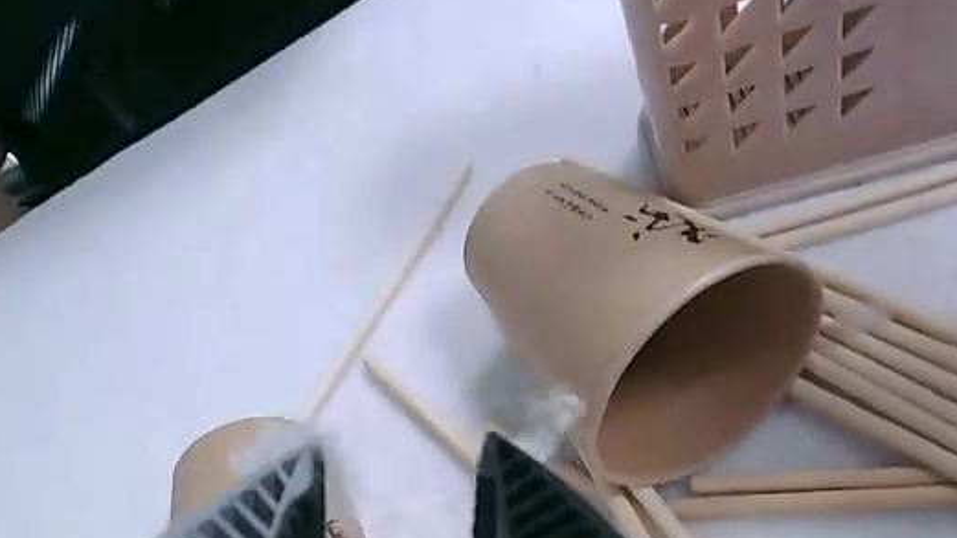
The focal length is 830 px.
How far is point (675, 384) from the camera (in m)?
0.240
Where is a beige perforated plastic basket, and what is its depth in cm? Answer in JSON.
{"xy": [790, 0], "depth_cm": 22.5}
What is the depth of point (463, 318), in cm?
30.1
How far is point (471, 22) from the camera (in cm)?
40.1
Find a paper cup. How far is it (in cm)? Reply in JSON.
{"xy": [700, 360], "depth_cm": 23.8}
